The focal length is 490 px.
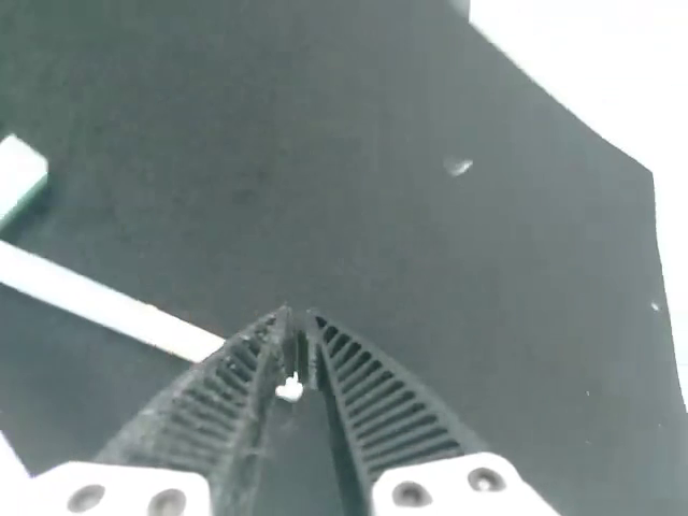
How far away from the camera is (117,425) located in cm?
19.1

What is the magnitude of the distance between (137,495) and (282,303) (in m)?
0.175

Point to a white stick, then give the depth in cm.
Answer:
(98, 302), 20.3 cm

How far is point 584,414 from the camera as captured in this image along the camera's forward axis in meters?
0.336

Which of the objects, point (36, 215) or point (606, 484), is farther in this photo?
point (606, 484)

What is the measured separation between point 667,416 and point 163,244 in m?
0.411

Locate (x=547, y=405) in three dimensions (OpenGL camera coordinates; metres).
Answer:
(0.136, -0.100, -0.318)

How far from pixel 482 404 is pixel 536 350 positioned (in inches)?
2.65

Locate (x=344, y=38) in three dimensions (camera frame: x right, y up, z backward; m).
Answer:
(0.004, 0.148, -0.338)

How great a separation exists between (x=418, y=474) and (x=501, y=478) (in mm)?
13

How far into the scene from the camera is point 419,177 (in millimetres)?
330

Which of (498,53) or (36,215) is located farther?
(498,53)

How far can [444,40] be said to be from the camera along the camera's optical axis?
40.2 cm

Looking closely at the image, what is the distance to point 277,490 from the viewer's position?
0.704 ft

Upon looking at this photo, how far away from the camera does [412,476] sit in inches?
2.96

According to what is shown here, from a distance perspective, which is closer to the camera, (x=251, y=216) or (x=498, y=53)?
(x=251, y=216)

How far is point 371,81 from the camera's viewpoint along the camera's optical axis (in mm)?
338

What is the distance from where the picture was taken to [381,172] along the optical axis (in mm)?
313
